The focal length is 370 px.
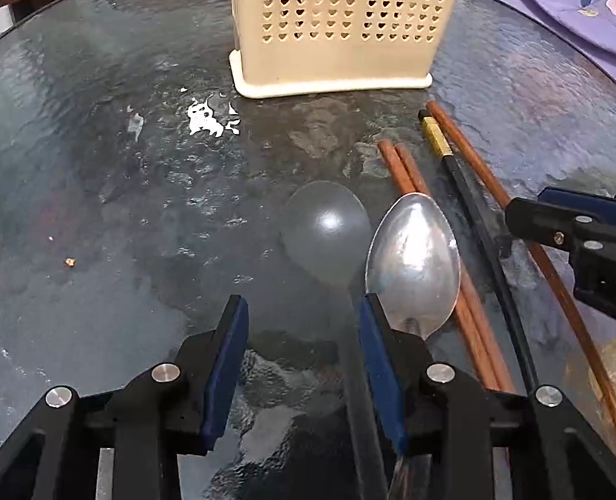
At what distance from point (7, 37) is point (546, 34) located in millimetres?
671

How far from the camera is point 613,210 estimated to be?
0.125m

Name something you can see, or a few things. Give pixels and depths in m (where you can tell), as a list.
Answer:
- round glass table [35, 165]
- metal spoon [412, 261]: 0.131 m
- clear plastic spoon [325, 225]

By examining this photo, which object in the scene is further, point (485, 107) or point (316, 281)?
point (485, 107)

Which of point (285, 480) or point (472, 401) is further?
point (285, 480)

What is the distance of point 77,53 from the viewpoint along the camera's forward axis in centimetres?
23.2

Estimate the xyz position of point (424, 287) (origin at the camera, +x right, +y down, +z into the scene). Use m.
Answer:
(0.042, 0.014, 0.129)

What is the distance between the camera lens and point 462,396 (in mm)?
71

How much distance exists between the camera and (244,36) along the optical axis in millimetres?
171

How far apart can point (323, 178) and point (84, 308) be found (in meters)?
0.121

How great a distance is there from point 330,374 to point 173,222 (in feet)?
0.296

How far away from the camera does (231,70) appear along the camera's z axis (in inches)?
8.47

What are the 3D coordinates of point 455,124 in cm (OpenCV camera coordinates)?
(9.2, -7.7, 20.9)

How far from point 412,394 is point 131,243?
0.124 m

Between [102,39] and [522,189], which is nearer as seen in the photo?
[522,189]

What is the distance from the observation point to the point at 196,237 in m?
0.150

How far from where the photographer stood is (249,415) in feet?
0.376

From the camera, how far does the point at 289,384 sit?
0.121 meters
